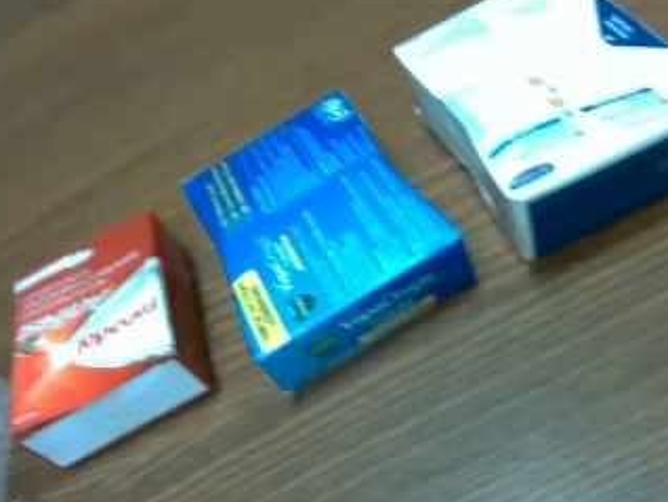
A grasp on the red box at (x=110, y=364) requires a jaw opening of about 7.8 centimetres.
The estimated width of the blue box at (x=343, y=253) is 7.4 centimetres.
